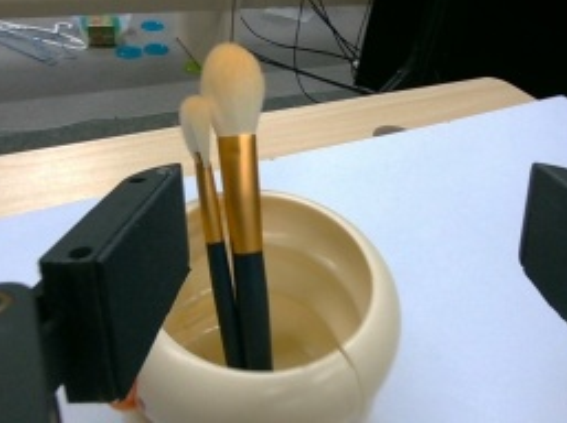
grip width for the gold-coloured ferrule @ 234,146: 0.5 inches
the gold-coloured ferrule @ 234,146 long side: 1.7 inches
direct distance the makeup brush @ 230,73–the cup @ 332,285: 3.9 inches
